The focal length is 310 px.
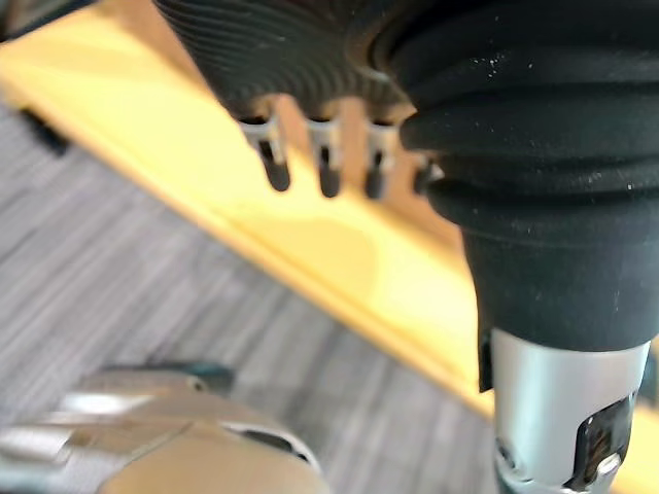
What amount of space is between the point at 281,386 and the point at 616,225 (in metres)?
0.538

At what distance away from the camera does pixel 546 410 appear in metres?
0.074

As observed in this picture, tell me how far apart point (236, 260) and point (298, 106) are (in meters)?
0.483

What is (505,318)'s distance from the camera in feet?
0.241

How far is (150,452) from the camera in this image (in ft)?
0.565

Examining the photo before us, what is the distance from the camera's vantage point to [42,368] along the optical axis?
42.6cm

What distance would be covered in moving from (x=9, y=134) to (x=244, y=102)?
65.8 cm

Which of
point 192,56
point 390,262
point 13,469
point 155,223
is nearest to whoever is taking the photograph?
point 192,56

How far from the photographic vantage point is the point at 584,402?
0.225 ft

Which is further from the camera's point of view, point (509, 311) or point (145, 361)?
point (145, 361)

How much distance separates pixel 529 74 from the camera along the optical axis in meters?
0.049

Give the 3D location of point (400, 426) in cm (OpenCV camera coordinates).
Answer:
(11.2, 30.9, 56.9)

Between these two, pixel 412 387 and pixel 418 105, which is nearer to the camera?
pixel 418 105

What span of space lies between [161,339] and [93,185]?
27.9cm

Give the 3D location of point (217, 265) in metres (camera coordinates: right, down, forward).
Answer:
(-0.209, 0.015, 0.543)

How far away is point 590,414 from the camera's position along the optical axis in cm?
6.9

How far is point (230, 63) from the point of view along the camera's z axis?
0.081 m

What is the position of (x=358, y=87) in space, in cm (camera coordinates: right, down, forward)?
(0.6, -5.0, 9.3)

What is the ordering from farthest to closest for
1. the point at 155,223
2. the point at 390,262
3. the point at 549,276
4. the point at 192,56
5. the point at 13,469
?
1. the point at 155,223
2. the point at 390,262
3. the point at 13,469
4. the point at 192,56
5. the point at 549,276

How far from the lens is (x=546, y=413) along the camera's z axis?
0.242 ft

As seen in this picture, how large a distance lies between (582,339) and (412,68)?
0.065m

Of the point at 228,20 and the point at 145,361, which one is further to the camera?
the point at 145,361

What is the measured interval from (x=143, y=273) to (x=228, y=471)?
431 millimetres
